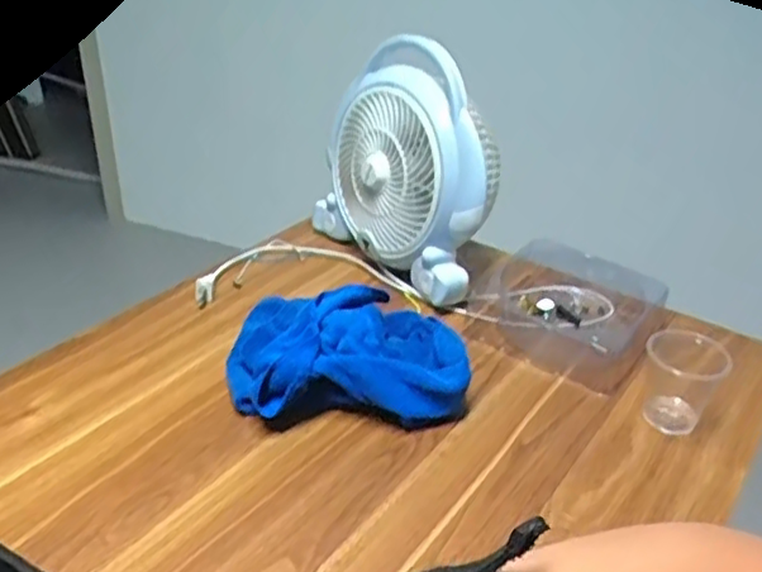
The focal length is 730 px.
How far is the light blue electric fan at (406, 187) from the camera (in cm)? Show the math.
Edge pixels: (442, 44), (376, 264)
Physical size ≈ 26.4 cm
Size in the image = √((442 − 376)² + (264 − 44)²) = 230 px
Distance from the camera = focal length × physical size ÷ size in the image = 730 × 26.4 ÷ 230 = 83.8 cm
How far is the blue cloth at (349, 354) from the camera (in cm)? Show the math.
Edge pixels: (227, 356), (470, 362)
Physical size ≈ 23.0 cm
Size in the image = √((470 − 227)² + (362 − 356)²) = 243 px
Distance from the camera = focal length × physical size ÷ size in the image = 730 × 23.0 ÷ 243 = 69.1 cm
